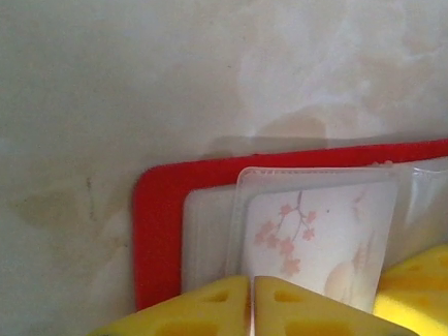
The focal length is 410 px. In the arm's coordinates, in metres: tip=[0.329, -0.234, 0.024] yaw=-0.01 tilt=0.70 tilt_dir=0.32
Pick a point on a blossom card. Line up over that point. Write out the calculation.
Blossom card: at (317, 232)
Where the gripper would land: (226, 276)
Gap right in the image ≈ 0.023 m
Gap up in the image ≈ 0.009 m
Image right, in the arm's axes = (cos(yaw), sin(yaw)) = (cos(-0.01), sin(-0.01)) = (1.000, -0.010)
Image up, in the arm's axes = (-sin(yaw), cos(yaw)) = (0.010, 1.000)
Move = gap right × image right + gap up × image up = 0.023 × (1.000, -0.010) + 0.009 × (0.010, 1.000) = (0.023, 0.009) m
Target = tip + move = (0.329, -0.234) + (0.023, 0.009) = (0.352, -0.225) m
Distance to move = √(0.023² + 0.009²) = 0.025 m
Lined up already (within 0.02 m)? 0.025 ≥ 0.02, so no
